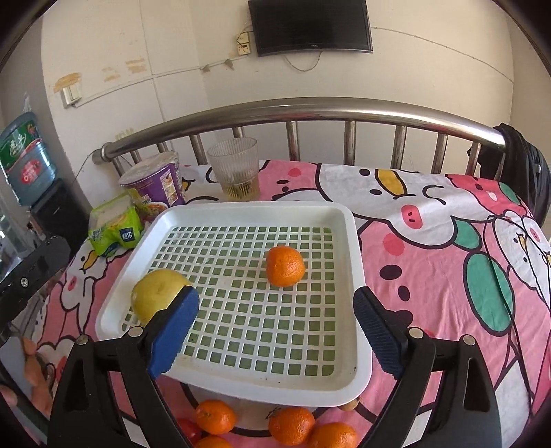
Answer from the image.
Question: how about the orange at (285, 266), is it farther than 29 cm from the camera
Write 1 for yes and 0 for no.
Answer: 0

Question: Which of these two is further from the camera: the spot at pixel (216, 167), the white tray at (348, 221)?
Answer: The spot at pixel (216, 167).

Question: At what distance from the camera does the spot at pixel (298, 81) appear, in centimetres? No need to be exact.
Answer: 119 cm.

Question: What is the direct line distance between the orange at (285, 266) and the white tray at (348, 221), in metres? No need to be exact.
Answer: 0.11 m.

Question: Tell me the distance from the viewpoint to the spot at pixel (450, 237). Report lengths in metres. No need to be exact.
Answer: 0.26 m.

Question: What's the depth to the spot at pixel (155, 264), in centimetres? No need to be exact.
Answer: 28 cm.

